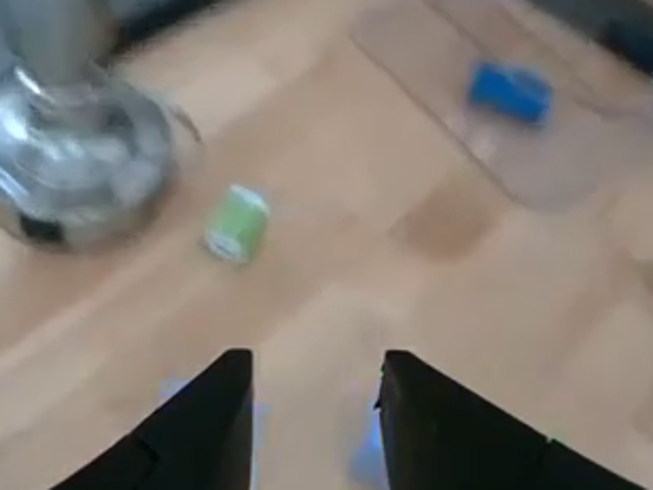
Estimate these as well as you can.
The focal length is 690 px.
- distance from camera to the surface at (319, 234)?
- Estimated at 461 millimeters.
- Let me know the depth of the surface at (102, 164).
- About 402 millimeters from the camera.
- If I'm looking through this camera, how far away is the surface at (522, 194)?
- 513 millimeters.
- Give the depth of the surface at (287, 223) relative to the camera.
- Somewhere near 460 millimeters.
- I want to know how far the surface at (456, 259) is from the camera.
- Around 470 millimeters.
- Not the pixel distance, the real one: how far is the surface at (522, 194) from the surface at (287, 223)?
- My estimate is 176 millimeters.
